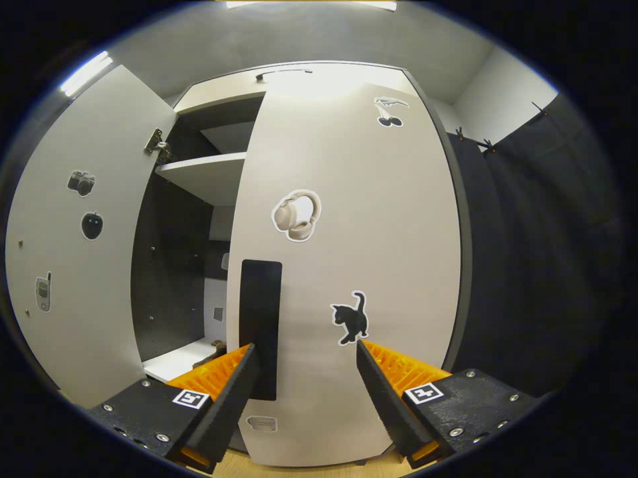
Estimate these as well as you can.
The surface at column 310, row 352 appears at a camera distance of 18.2 cm.
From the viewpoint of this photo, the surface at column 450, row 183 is 22.1 cm away.
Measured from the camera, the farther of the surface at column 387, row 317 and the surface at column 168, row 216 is the surface at column 168, row 216.
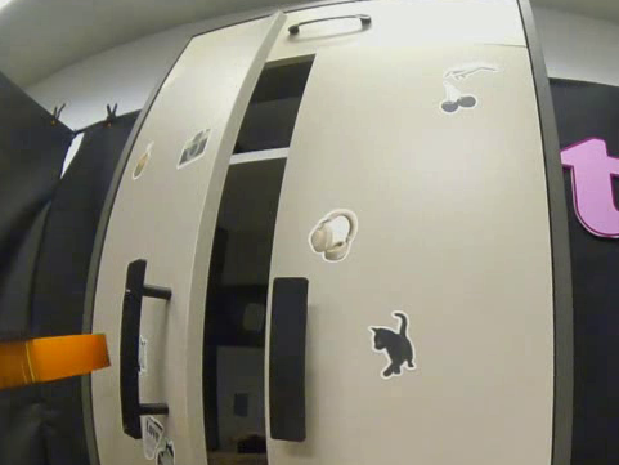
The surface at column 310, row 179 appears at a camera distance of 39.8 cm.
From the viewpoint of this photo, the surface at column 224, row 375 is 68.1 cm away.
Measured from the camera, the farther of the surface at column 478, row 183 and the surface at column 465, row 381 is the surface at column 478, row 183.
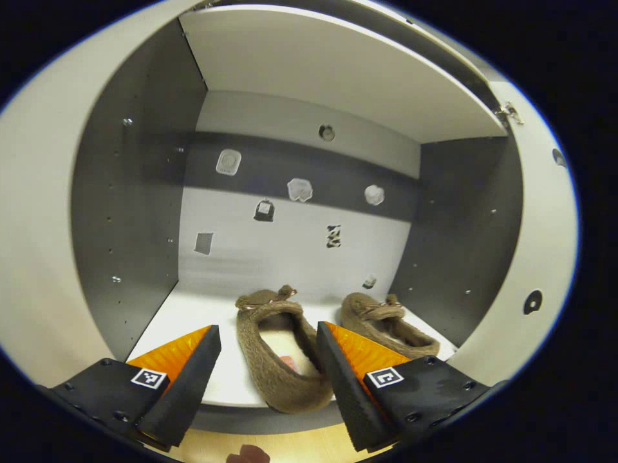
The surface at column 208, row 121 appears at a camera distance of 20.7 cm.
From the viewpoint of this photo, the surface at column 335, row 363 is 9.4 cm away.
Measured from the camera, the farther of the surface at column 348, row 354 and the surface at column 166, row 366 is the surface at column 348, row 354.
